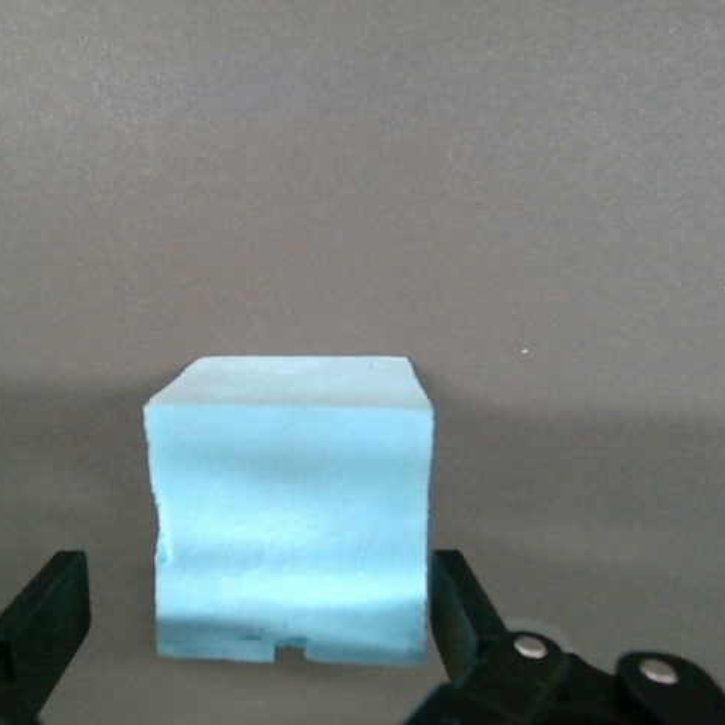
Q1. Hey, how wide's the blue block? A rough figure will do. Spell it out.
A1. Fifty-eight millimetres.

